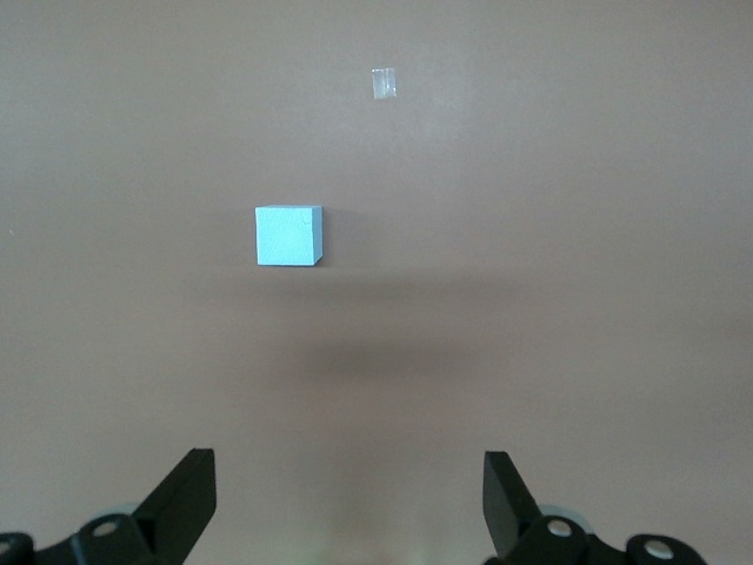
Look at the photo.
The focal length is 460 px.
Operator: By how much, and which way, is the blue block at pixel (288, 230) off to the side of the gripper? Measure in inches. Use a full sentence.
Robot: The horizontal offset in the image from the tool tip to the blue block at pixel (288, 230) is 3.3 inches to the left.
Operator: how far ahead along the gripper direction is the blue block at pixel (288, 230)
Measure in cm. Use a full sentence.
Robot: To be level with the blue block at pixel (288, 230), the gripper must still advance 31.3 centimeters.
